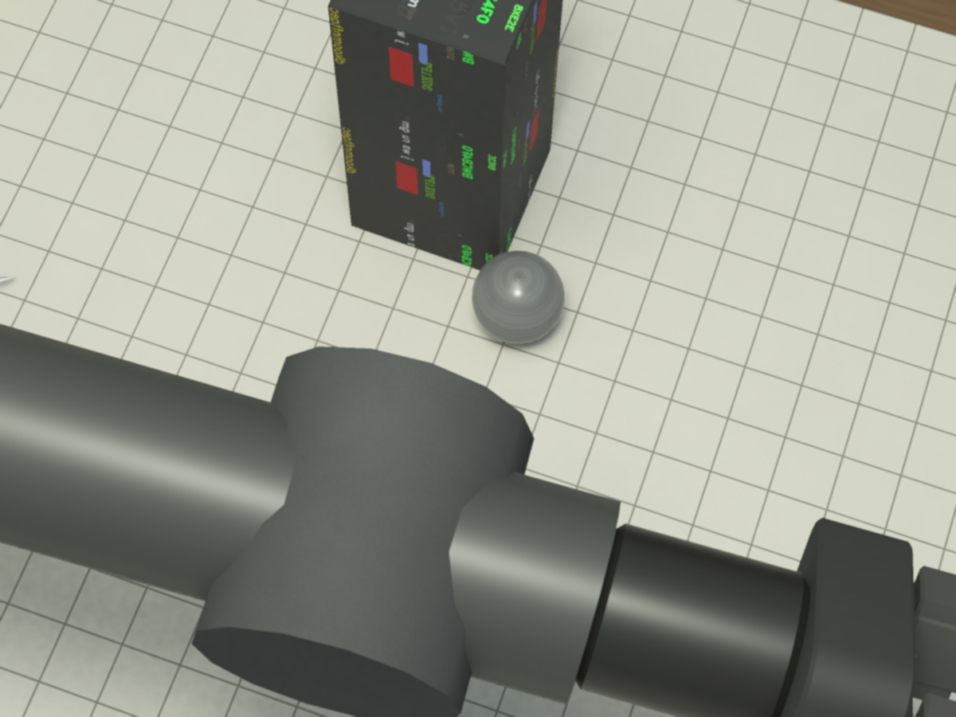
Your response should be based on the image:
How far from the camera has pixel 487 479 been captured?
588mm

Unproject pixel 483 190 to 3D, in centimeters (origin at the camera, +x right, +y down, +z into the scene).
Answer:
(0.2, -6.8, 82.0)

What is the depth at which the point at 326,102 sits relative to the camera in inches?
36.36

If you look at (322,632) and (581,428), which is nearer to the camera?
(322,632)

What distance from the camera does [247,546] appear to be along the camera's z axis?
22.60 inches

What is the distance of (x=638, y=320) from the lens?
0.882 meters

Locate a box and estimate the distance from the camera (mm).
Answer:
[444, 117], 778 mm

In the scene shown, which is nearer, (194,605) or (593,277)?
(194,605)

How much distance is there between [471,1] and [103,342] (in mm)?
244

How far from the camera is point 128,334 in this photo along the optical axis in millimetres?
877

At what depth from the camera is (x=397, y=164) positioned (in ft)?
2.717

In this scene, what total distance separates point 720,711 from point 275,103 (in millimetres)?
435

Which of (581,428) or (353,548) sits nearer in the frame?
(353,548)

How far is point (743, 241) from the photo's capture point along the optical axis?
2.944 ft

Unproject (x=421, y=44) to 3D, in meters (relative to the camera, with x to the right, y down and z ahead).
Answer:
(-0.020, -0.114, 0.736)

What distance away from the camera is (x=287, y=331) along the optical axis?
2.881 feet

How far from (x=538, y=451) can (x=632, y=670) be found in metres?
0.283

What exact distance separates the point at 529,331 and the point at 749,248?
114 millimetres
